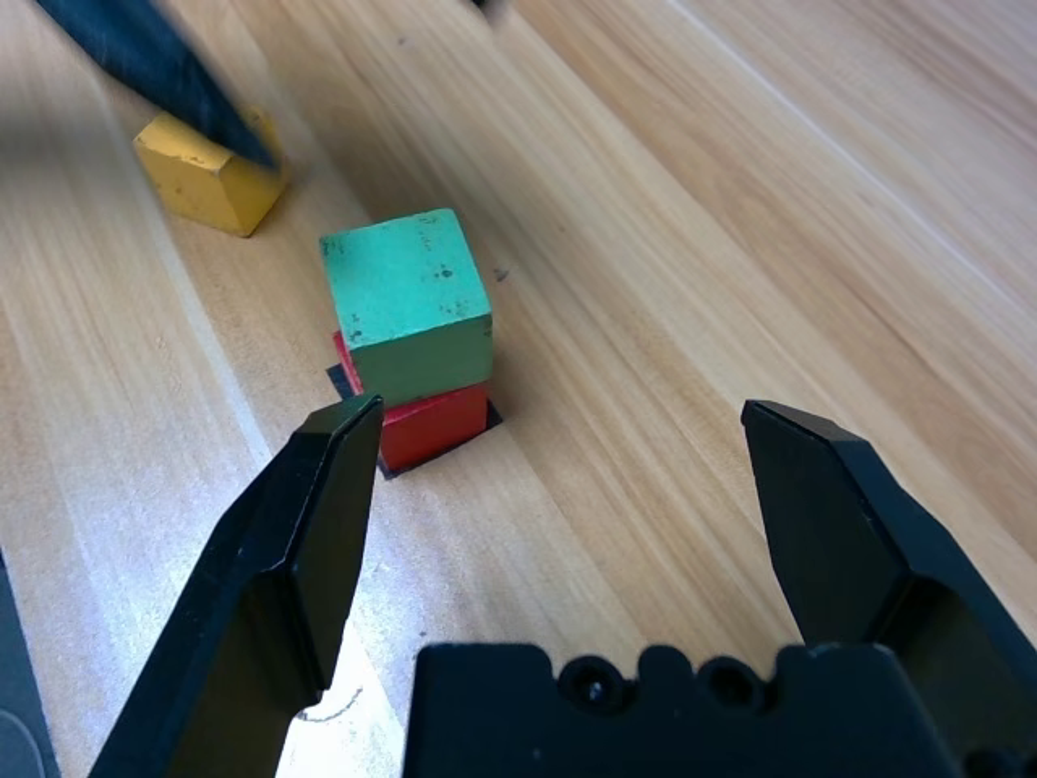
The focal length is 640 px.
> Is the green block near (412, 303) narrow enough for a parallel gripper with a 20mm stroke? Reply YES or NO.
NO
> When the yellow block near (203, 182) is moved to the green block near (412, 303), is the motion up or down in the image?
Down
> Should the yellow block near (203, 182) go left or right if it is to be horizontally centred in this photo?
Right
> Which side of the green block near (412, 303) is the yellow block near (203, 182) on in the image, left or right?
Left
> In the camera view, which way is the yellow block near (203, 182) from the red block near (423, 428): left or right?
Left
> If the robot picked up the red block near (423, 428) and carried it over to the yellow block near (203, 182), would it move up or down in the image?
Up
